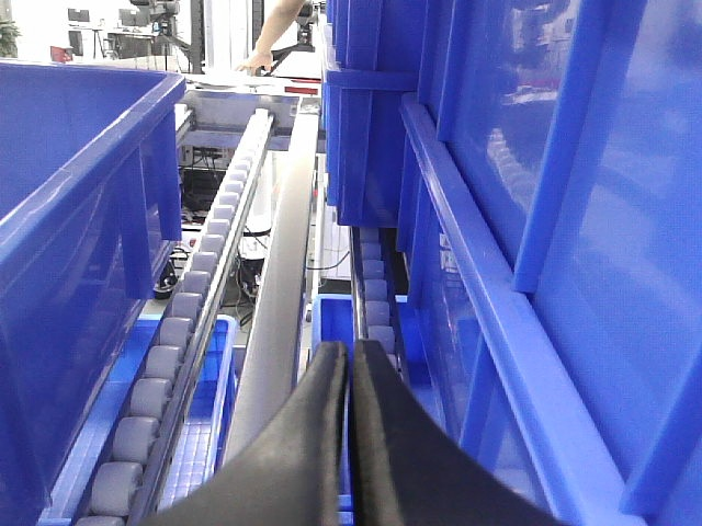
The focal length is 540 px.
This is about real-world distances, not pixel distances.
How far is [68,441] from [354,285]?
1.000 ft

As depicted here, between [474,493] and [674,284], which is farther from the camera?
[674,284]

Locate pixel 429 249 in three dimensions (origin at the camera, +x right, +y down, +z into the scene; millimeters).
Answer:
(61, 3, 424)

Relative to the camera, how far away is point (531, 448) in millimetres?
171

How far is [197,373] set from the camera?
438 mm

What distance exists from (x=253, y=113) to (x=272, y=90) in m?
0.057

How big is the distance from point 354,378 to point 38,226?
0.208 metres

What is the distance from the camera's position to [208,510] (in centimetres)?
6.1

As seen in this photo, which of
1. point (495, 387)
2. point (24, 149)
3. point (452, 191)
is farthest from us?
point (24, 149)

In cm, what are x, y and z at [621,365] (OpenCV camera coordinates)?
(8.0, 3.6, 16.2)

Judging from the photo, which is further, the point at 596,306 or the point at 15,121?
the point at 15,121

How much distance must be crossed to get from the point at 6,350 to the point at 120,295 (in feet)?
0.551

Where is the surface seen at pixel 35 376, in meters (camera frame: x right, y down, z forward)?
(-0.156, 0.065, 0.270)

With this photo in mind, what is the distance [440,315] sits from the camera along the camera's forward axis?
384mm

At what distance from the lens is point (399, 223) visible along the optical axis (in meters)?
0.545

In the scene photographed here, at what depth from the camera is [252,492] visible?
64 mm

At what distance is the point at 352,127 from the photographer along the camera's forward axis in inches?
21.38

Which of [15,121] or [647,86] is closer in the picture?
[647,86]

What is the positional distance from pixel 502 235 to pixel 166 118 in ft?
1.032

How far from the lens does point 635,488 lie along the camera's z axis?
0.461 feet

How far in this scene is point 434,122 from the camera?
0.456m

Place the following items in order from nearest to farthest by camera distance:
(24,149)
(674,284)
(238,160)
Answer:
1. (674,284)
2. (24,149)
3. (238,160)
